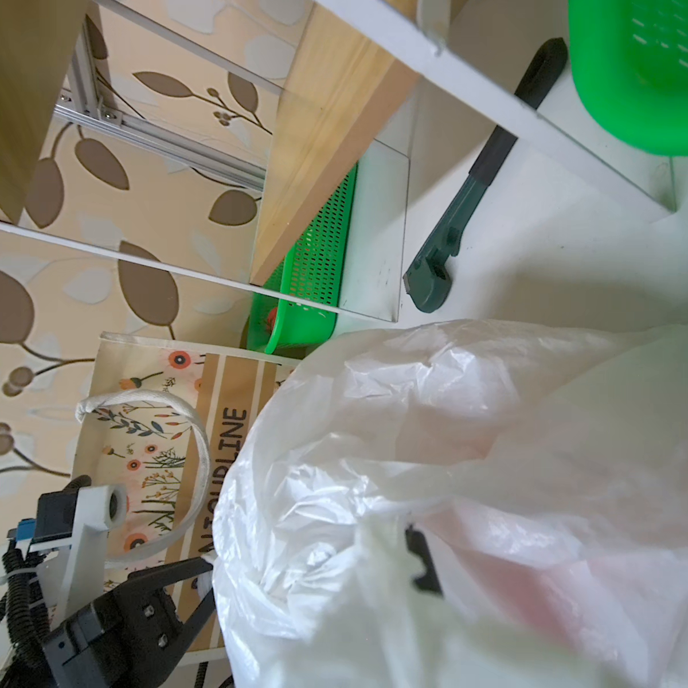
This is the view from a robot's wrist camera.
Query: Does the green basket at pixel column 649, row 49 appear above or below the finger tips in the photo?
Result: above
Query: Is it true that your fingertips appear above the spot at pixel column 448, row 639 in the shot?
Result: yes
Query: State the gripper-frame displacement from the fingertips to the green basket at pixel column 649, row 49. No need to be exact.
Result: right 9 centimeters, up 11 centimeters, forward 11 centimeters
